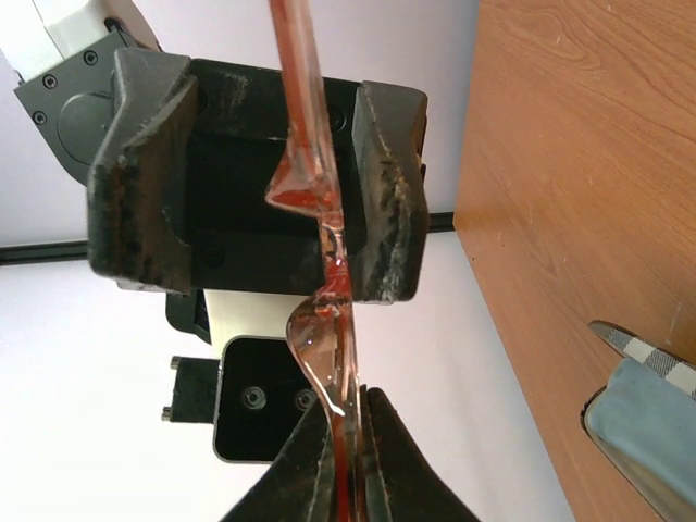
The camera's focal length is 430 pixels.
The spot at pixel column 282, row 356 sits 15.3cm from the camera.
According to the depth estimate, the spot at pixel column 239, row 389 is 14.9cm from the camera.
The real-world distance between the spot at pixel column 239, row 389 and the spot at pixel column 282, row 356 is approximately 1.9cm.
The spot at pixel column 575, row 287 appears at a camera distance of 39.6cm.
